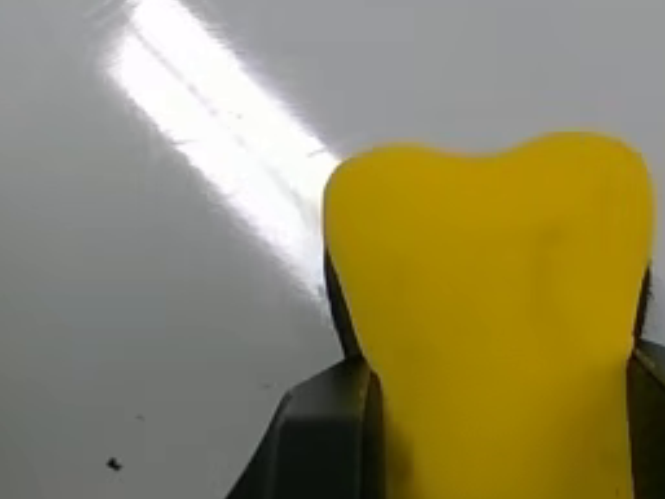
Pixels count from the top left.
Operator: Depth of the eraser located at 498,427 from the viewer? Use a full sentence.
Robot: The camera depth at the eraser located at 498,427 is 95 mm.
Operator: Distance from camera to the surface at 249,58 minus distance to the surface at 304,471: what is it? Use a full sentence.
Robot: The surface at 249,58 is farther from the camera than the surface at 304,471 by 64 mm.
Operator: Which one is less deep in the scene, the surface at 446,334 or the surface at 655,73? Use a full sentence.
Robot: For the surface at 446,334 versus the surface at 655,73, closer to the camera is the surface at 446,334.
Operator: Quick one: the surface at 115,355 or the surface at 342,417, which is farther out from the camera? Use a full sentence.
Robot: Seen from the camera, of the surface at 342,417 and the surface at 115,355 the further one is the surface at 115,355.
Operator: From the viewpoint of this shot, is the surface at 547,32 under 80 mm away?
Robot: No
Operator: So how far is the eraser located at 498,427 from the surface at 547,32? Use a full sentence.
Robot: distance from the eraser located at 498,427 to the surface at 547,32 is roughly 64 mm
